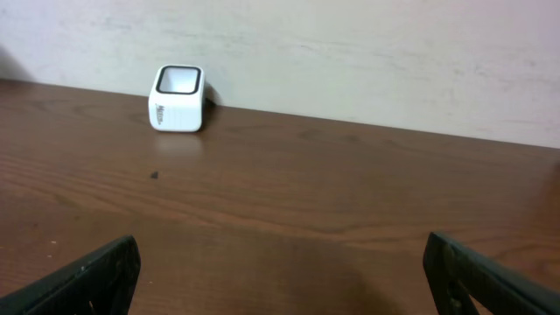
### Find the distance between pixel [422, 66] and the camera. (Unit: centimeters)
51.1

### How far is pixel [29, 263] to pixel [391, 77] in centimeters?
57.5

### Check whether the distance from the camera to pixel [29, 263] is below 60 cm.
yes

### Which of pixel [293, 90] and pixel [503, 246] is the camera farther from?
pixel [293, 90]

